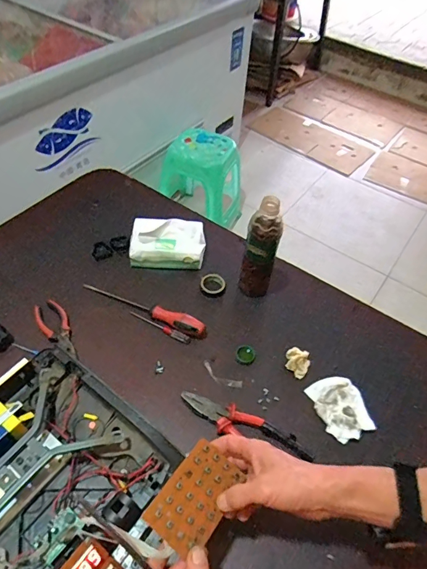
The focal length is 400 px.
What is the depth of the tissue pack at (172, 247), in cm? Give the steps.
Endpoints: (129, 243), (205, 245)
Actual span ≈ 15.3 cm
Span in the image = √((205 - 129)² + (245 - 243)²) = 76 px
Distance from the camera = focal length × actual span / span in the image = 400 × 15.3 / 76 = 80.5 cm
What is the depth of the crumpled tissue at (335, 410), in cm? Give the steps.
Endpoints: (323, 378), (357, 440)
Actual span ≈ 11.3 cm
Span in the image = √((357 - 323)² + (440 - 378)²) = 71 px
Distance from the camera = focal length × actual span / span in the image = 400 × 11.3 / 71 = 63.7 cm
